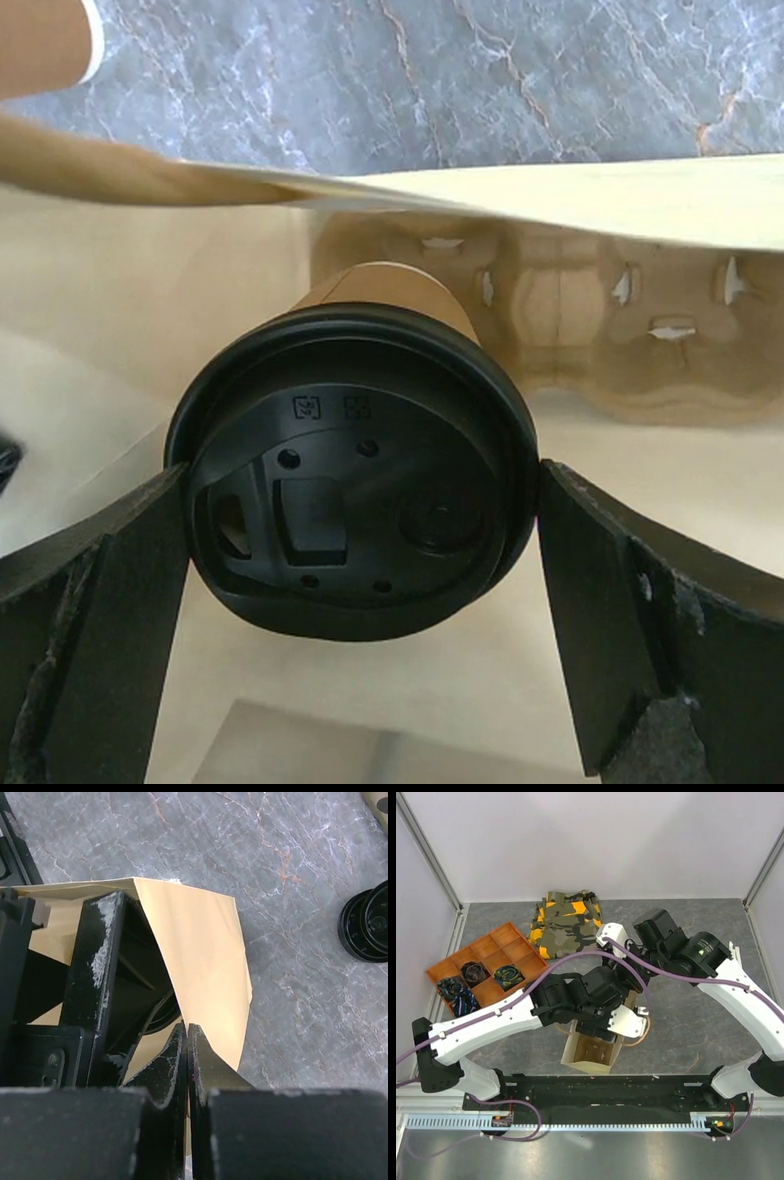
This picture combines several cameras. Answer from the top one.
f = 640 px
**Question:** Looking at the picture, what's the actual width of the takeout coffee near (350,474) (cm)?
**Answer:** 7.5

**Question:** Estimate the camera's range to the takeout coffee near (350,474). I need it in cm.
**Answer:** 13.0

